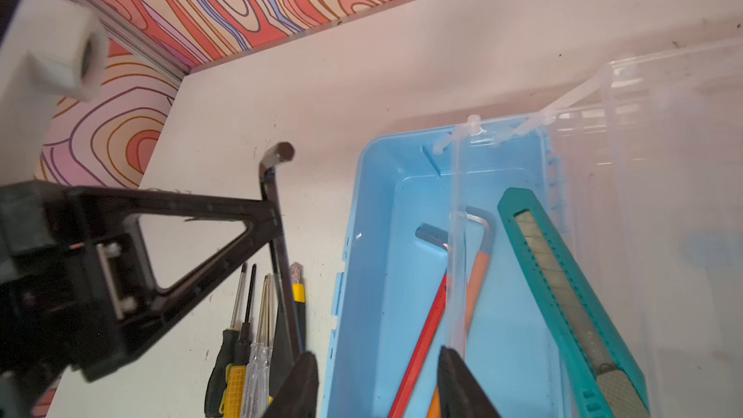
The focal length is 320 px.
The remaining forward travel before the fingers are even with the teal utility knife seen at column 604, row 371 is 0.04 meters.
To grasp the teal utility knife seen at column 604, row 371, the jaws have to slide right.
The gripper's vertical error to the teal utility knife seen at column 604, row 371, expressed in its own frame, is 0.06 meters down.
